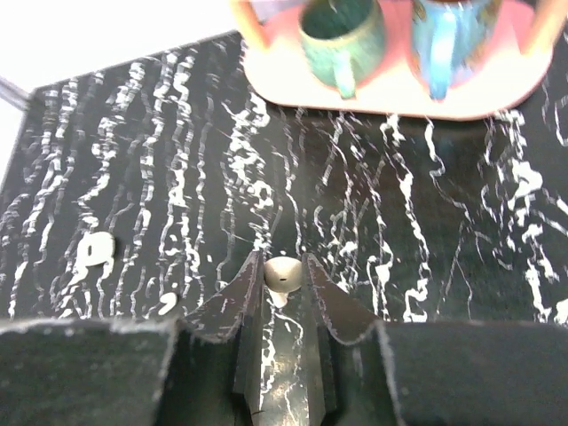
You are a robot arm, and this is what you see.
In camera coordinates, the surface at [20, 263] has a depth of 56.3 cm.
Between the surface at [322, 309] and the surface at [36, 267], the lens is nearest to the surface at [322, 309].
The surface at [36, 267] and the surface at [136, 48] sit about 42.3 cm from each other.
Of the surface at [136, 48] and the surface at [133, 223], the one farther from the camera is the surface at [136, 48].
In camera coordinates, the surface at [434, 284] has a depth of 36.7 cm.
